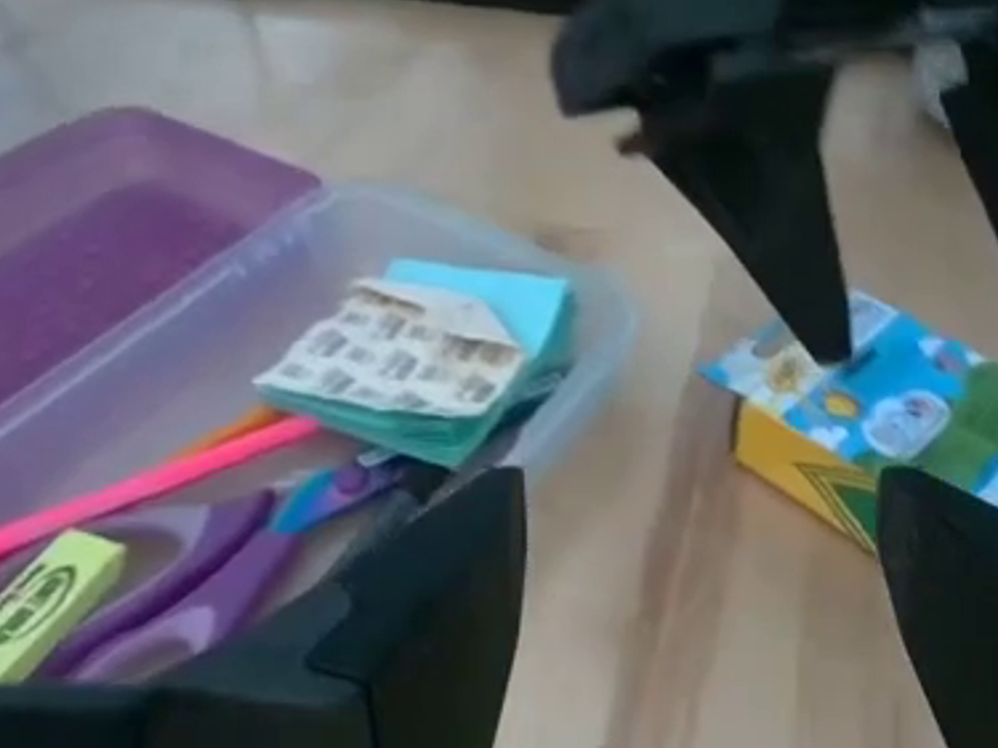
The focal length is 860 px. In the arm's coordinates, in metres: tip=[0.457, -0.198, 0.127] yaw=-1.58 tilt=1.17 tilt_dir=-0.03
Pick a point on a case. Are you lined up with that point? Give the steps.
Case: at (589, 347)
Going straight down, the gripper lands: below the picture
Gap right in the picture ≈ -0.018 m
Gap up in the picture ≈ 0.137 m
Picture right, in the arm's axes = (cos(yaw), sin(yaw)) = (cos(-1.58), sin(-1.58)) = (-0.009, -1.000)
Picture up, in the arm's axes = (-sin(yaw), cos(yaw)) = (1.000, -0.009)
Move = gap right × picture right + gap up × picture up = -0.018 × (-0.009, -1.000) + 0.137 × (1.000, -0.009) = (0.137, 0.017) m
Goal = tip + move = (0.457, -0.198) + (0.137, 0.017) = (0.594, -0.181) m
Length of the move = √(0.137² + 0.017²) = 0.138 m
Lined up (within 0.02 m)? 0.138 ≥ 0.02, so no
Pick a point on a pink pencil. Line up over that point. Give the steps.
Pink pencil: at (107, 501)
Going straight down, the gripper lands: below the picture
Gap right in the picture ≈ -0.154 m
Gap up in the picture ≈ 0.083 m
Picture right, in the arm's axes = (cos(yaw), sin(yaw)) = (cos(-1.58), sin(-1.58)) = (-0.009, -1.000)
Picture up, in the arm's axes = (-sin(yaw), cos(yaw)) = (1.000, -0.009)
Move = gap right × picture right + gap up × picture up = -0.154 × (-0.009, -1.000) + 0.083 × (1.000, -0.009) = (0.084, 0.153) m
Goal = tip + move = (0.457, -0.198) + (0.084, 0.153) = (0.541, -0.045) m
Length of the move = √(0.084² + 0.153²) = 0.175 m
Lined up before the move (within 0.02 m)? 0.175 ≥ 0.02, so no
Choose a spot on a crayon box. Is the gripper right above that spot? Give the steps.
Crayon box: at (938, 427)
Going straight down, the gripper lands: below the picture
Gap right in the picture ≈ 0.084 m
Gap up in the picture ≈ 0.101 m
Picture right, in the arm's axes = (cos(yaw), sin(yaw)) = (cos(-1.58), sin(-1.58)) = (-0.009, -1.000)
Picture up, in the arm's axes = (-sin(yaw), cos(yaw)) = (1.000, -0.009)
Move = gap right × picture right + gap up × picture up = 0.084 × (-0.009, -1.000) + 0.101 × (1.000, -0.009) = (0.100, -0.085) m
Goal = tip + move = (0.457, -0.198) + (0.100, -0.085) = (0.557, -0.283) m
Length of the move = √(0.100² + (-0.085)²) = 0.131 m
Lined up (within 0.02 m)? 0.131 ≥ 0.02, so no
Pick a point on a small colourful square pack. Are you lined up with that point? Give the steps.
Small colourful square pack: at (411, 350)
Going straight down, the gripper lands: below the picture
Gap right in the picture ≈ -0.074 m
Gap up in the picture ≈ 0.132 m
Picture right, in the arm's axes = (cos(yaw), sin(yaw)) = (cos(-1.58), sin(-1.58)) = (-0.009, -1.000)
Picture up, in the arm's axes = (-sin(yaw), cos(yaw)) = (1.000, -0.009)
Move = gap right × picture right + gap up × picture up = -0.074 × (-0.009, -1.000) + 0.132 × (1.000, -0.009) = (0.133, 0.073) m
Goal = tip + move = (0.457, -0.198) + (0.133, 0.073) = (0.590, -0.125) m
Length of the move = √(0.133² + 0.073²) = 0.152 m
Lined up (within 0.02 m)? 0.152 ≥ 0.02, so no
